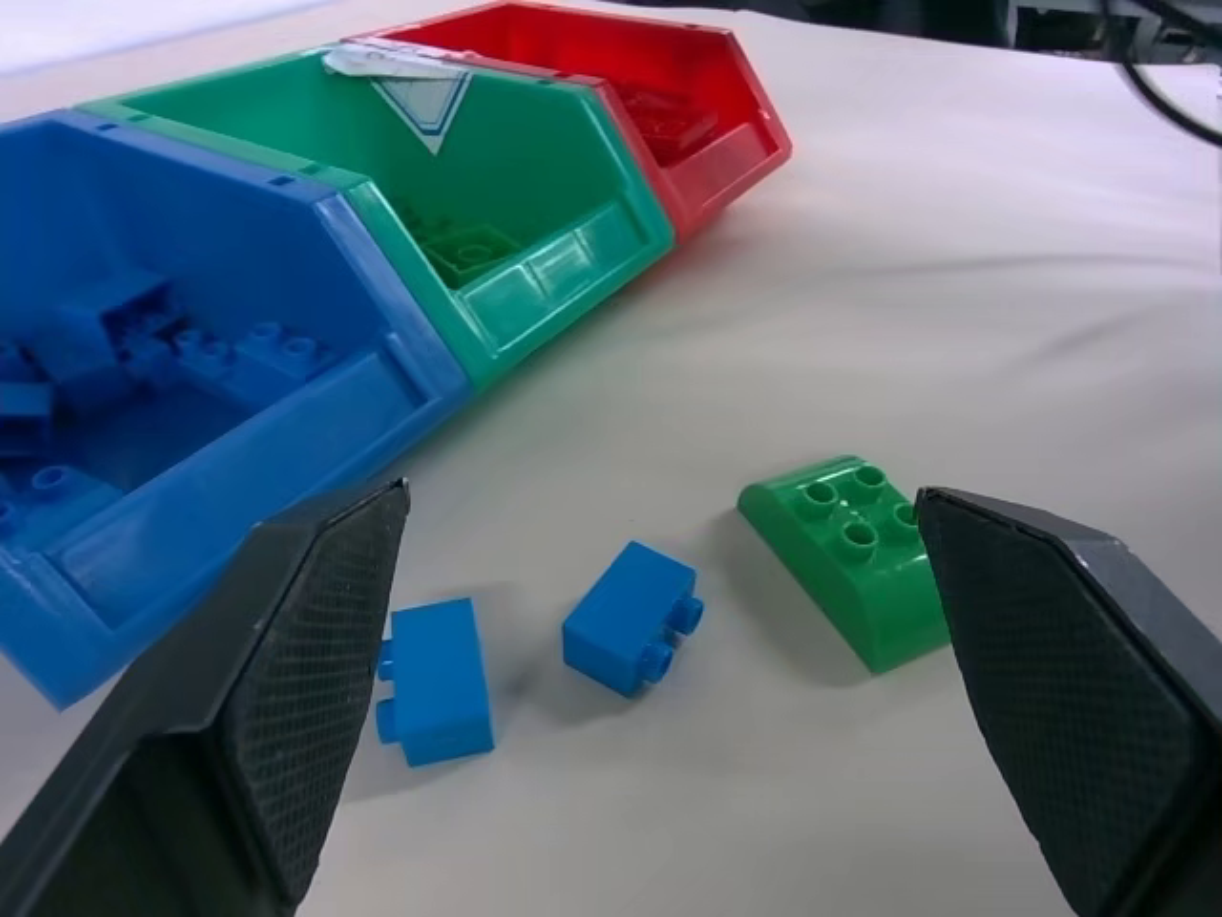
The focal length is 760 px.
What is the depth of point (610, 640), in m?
0.170
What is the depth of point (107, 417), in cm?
24.7
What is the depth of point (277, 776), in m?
0.064
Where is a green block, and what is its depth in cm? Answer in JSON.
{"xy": [854, 554], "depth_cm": 18.6}
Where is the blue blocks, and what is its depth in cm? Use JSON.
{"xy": [434, 679], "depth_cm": 16.3}
